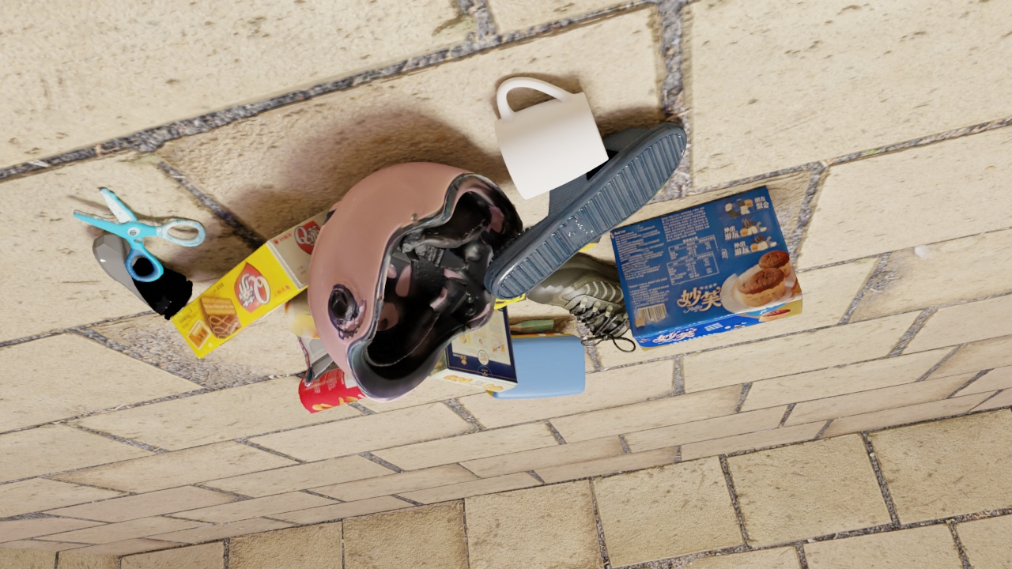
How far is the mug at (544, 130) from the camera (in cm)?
68.3
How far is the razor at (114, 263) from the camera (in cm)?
84.9
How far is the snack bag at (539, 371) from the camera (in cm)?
125.5
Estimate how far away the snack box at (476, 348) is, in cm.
102.7
